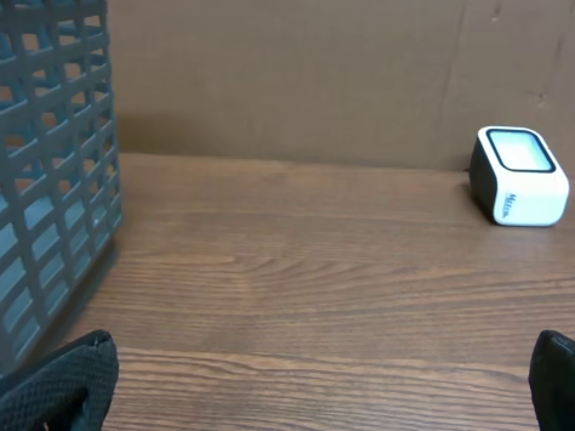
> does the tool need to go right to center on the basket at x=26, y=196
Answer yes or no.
No.
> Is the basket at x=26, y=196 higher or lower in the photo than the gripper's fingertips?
The basket at x=26, y=196 is higher in the photo.
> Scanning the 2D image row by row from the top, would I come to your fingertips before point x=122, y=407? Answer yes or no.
Yes.
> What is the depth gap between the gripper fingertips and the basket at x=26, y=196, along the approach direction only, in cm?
The basket at x=26, y=196: 13 centimeters.
